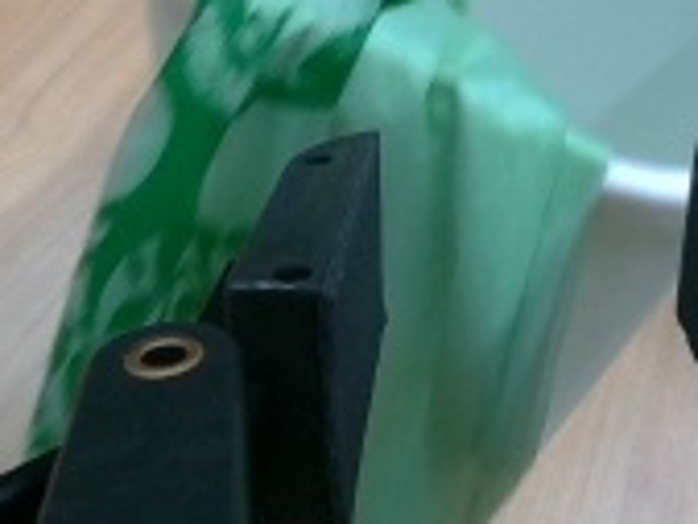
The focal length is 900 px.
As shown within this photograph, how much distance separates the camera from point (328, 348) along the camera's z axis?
0.244ft

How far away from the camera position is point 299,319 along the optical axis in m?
0.073

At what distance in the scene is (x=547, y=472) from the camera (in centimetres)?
26.2

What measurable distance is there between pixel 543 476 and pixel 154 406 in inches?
8.39

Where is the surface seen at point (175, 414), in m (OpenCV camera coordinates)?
(-0.012, 0.011, 0.066)

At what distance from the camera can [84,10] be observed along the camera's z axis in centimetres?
35.1

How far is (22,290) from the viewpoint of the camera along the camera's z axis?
0.277 metres

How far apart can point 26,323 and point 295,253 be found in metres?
0.211

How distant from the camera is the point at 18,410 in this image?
256 mm

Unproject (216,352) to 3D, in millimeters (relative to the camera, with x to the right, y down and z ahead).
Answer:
(-10, 7, 72)

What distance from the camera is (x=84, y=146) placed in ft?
1.023

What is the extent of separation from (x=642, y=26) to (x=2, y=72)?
0.736 ft

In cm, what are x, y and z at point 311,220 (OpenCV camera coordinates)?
(-0.3, -0.4, 8.3)

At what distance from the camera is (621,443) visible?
269mm

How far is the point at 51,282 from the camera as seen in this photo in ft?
0.918

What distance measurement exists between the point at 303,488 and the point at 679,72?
0.563ft
